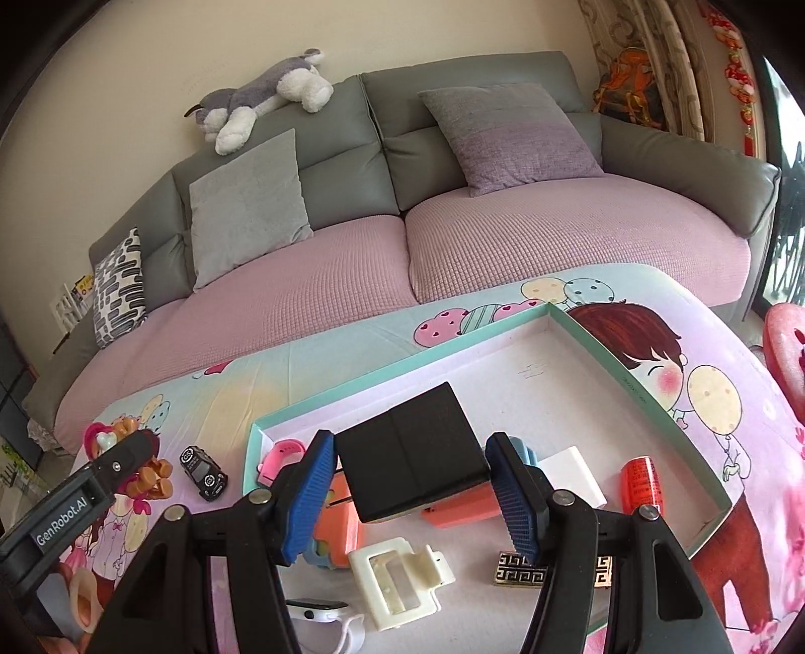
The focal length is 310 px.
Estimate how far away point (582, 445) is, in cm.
18.1
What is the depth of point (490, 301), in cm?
32.6
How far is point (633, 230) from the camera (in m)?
0.39
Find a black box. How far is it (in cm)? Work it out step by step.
Pixel: (413, 453)
Edge pixels: (346, 480), (472, 430)
Span in the image = sqrt((472 - 346)^2 + (480 - 430)^2) = 136 px
Physical span ≈ 4.8 cm
Depth = focal length * physical span / span in the image = 310 * 4.8 / 136 = 10.9 cm
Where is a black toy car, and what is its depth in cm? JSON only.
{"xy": [203, 470], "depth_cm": 23.1}
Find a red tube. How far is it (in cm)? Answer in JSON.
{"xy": [642, 480], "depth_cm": 13.2}
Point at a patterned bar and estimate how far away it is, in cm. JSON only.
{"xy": [523, 575], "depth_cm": 12.4}
